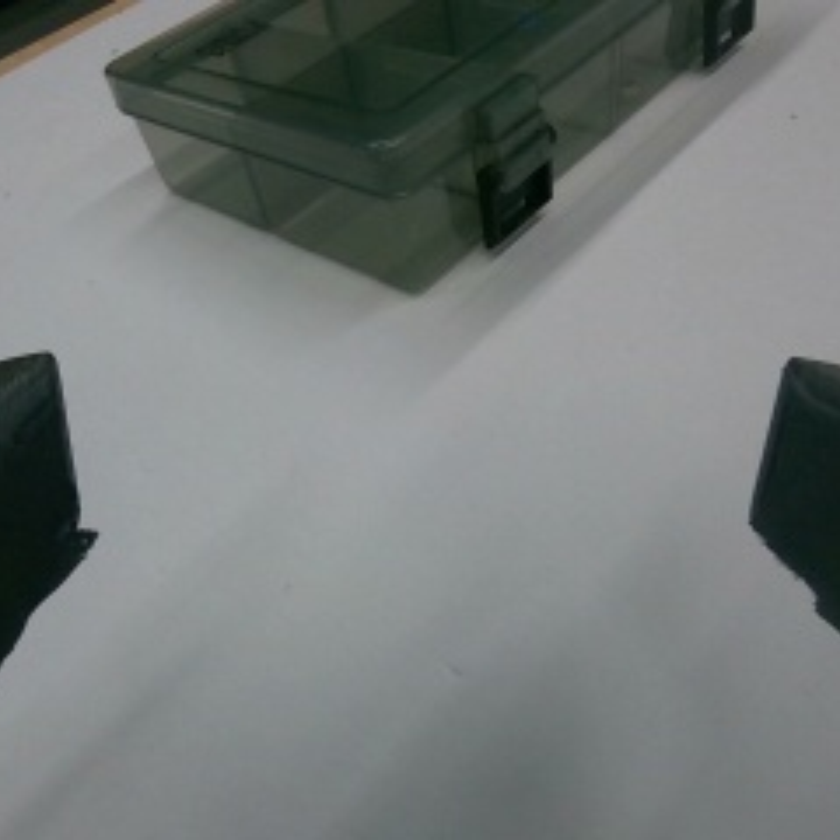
If you stood behind the lens, would the latch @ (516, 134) be on your right compared to the lid?
Answer: yes
Which side of the latch, left or right in the image, would need padding to protect it from a sideways knock against the lid?
Answer: left
